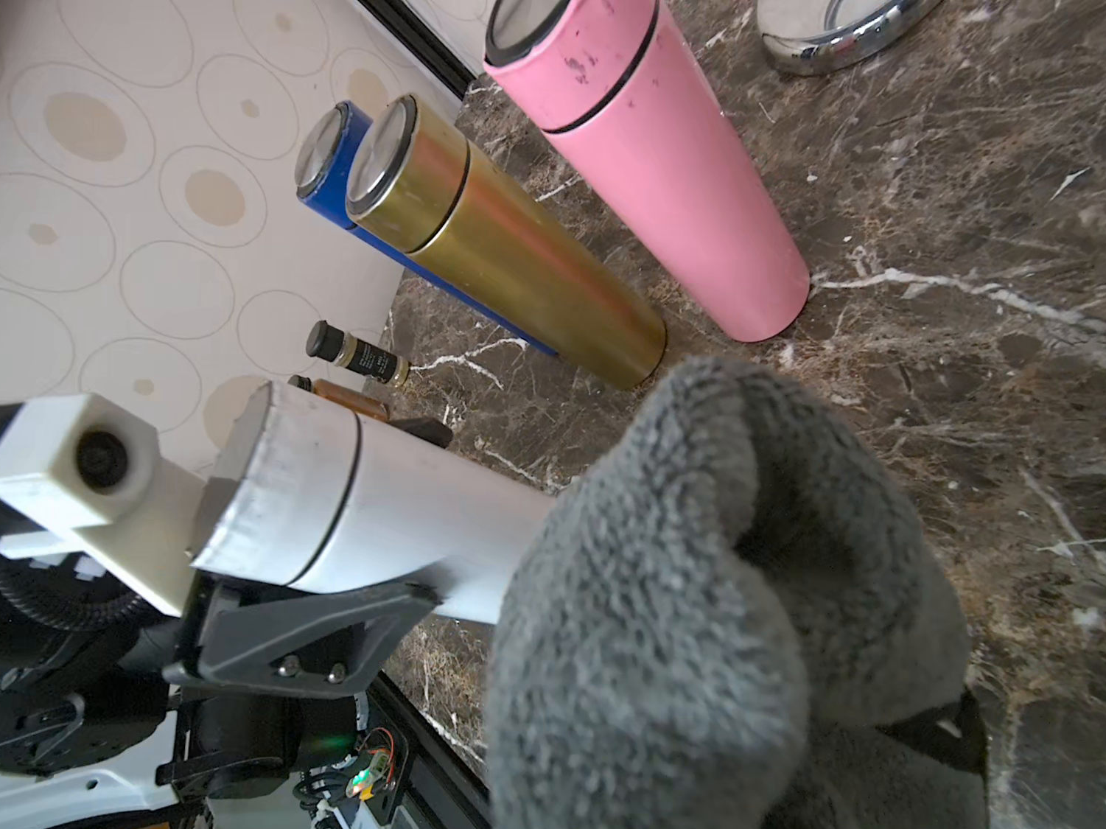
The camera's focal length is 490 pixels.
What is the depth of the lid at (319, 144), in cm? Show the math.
True size ≈ 5.5 cm
Opposite edges: (299, 196), (335, 106)
Size in pixels = sqrt((335 - 299)^2 + (196 - 106)^2) = 97 px
Distance from the camera = focal length * true size / size in pixels = 490 * 5.5 / 97 = 27.8 cm
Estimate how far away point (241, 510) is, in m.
0.142
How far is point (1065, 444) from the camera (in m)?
0.224
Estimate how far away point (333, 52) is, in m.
0.652
